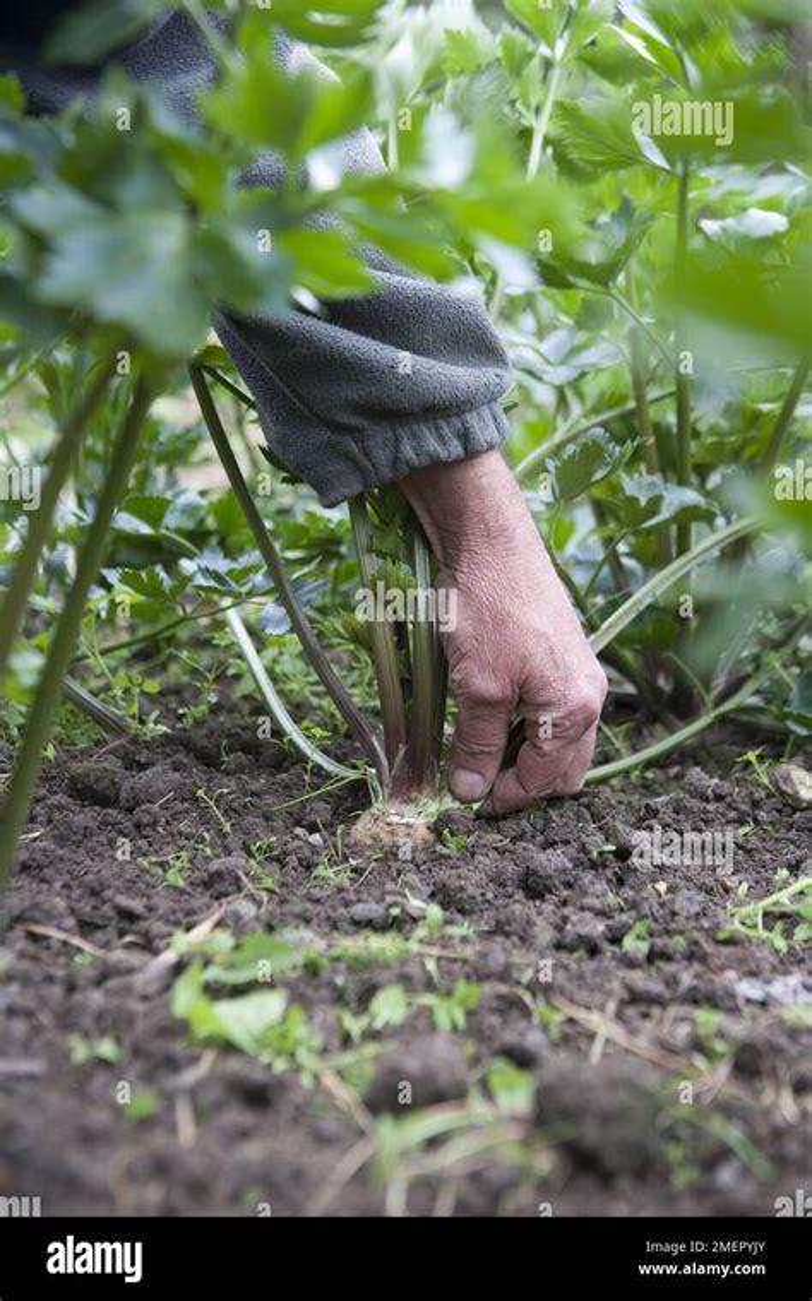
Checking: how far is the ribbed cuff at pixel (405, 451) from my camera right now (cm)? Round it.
About 86 cm from the camera.

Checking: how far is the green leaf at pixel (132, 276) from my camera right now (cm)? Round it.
About 60 cm from the camera.

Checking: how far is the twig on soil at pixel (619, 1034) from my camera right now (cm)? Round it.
About 72 cm from the camera.

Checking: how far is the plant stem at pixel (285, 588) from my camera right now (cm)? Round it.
About 92 cm from the camera.

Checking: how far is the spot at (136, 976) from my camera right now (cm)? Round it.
About 73 cm from the camera.

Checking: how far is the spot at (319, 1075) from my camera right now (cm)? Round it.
About 69 cm from the camera.

